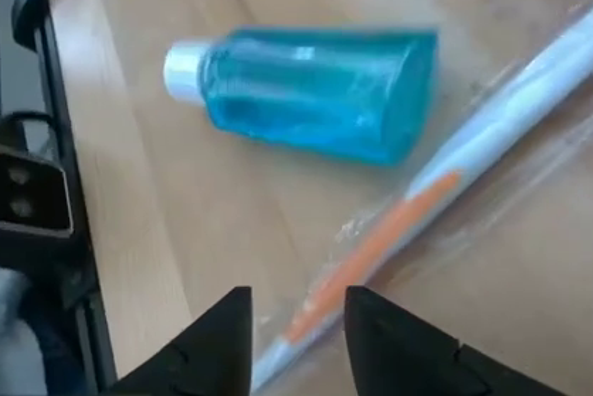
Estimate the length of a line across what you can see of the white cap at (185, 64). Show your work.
True span ~ 2.0 cm
Opposite edges: (181, 100), (189, 41)
Span in the image = sqrt((189 - 181)**2 + (100 - 41)**2) = 60 px
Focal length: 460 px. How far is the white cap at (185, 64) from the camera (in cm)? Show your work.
Distance = focal length * true span / span in the image = 460 * 2.0 / 60 = 15.3 cm
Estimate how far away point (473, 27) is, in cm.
11.8
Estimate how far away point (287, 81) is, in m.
0.13
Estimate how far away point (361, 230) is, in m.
0.12
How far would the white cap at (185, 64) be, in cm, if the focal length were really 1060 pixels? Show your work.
Distance = focal length * true span / span in the image = 1060 * 2.0 / 60 = 35.3 cm
